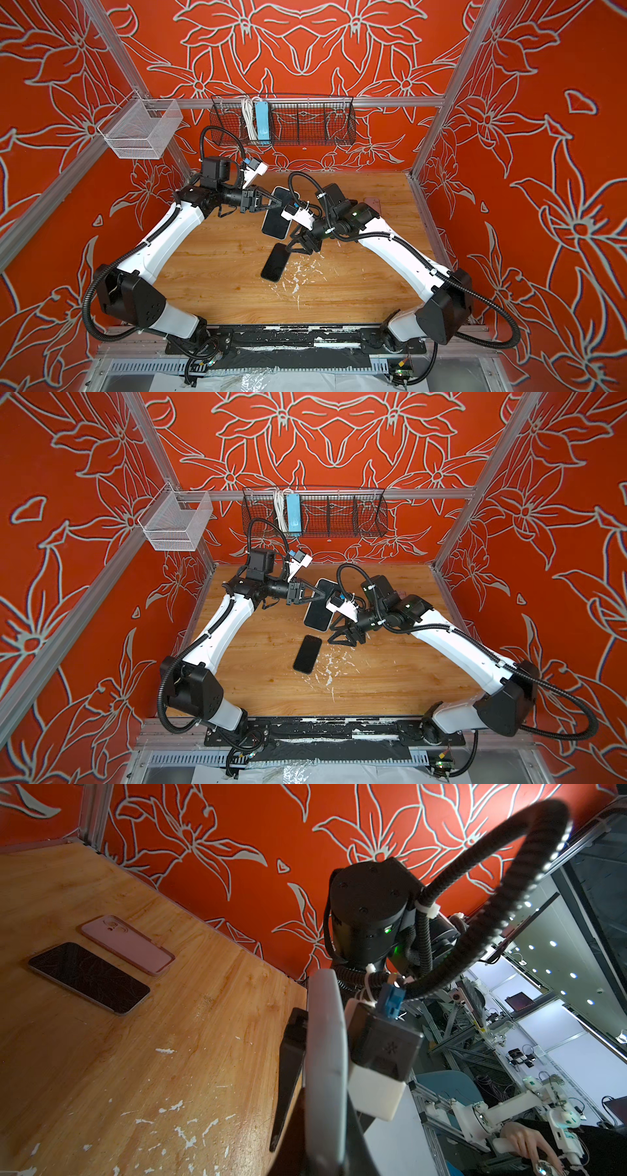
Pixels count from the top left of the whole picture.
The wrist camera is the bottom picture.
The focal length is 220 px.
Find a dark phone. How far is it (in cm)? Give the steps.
Location: (90, 978)
Edge pixels: (80, 994), (99, 957)
Apparent span = √((99 − 80)² + (994 − 957)²) = 42 px
True span ≈ 7.2 cm
Depth = focal length × true span ÷ apparent span = 220 × 7.2 ÷ 42 = 37.7 cm
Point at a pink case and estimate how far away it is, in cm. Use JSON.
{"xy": [127, 943], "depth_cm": 45.6}
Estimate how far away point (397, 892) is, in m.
0.16
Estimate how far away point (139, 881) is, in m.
0.59
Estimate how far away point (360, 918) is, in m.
0.15
